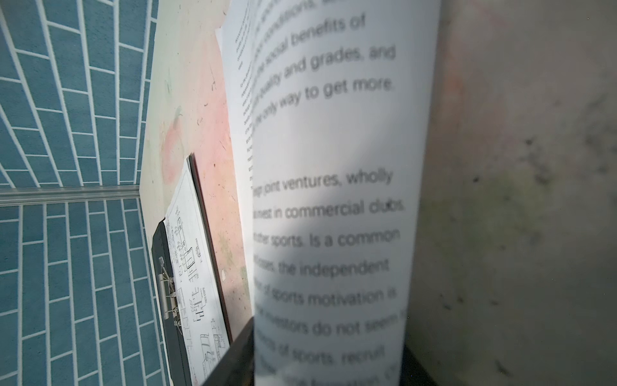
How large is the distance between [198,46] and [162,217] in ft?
1.13

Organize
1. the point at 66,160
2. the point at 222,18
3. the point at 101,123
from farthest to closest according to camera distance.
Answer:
the point at 66,160
the point at 101,123
the point at 222,18

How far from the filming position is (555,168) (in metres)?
0.05

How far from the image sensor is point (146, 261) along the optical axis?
27.20 inches

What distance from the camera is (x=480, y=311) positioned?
0.220ft

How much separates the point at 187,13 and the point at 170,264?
364mm

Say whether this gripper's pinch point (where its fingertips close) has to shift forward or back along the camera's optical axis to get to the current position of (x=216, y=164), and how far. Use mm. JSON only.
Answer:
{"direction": "forward", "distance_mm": 117}

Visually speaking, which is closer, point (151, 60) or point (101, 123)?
point (151, 60)

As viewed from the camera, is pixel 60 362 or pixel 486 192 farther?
pixel 60 362

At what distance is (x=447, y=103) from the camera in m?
0.07

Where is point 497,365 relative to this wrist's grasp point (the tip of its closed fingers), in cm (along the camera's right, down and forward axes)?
(5.7, -0.4, -2.9)

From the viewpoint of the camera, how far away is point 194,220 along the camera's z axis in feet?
0.89

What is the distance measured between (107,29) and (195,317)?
46.2 cm

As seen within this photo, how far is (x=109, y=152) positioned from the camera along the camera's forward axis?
0.58m

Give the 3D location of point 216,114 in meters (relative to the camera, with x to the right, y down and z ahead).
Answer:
(-0.092, -0.077, 0.204)

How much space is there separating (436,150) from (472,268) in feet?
0.12

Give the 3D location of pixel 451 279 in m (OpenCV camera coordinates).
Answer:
(0.046, 0.024, 0.072)

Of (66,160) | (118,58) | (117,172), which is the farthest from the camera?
(117,172)

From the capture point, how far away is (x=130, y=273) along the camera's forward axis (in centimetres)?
65.7

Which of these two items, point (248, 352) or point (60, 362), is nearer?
point (248, 352)

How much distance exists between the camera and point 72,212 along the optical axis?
634 mm

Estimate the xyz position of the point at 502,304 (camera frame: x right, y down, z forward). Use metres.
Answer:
(0.056, 0.028, 0.063)

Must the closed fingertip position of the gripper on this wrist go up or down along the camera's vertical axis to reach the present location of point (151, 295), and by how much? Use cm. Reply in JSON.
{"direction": "down", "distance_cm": 22.1}

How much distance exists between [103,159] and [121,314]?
408 mm

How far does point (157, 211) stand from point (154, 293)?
33.7 cm

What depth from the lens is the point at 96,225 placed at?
2.147ft

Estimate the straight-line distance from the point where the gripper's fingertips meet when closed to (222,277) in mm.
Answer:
162
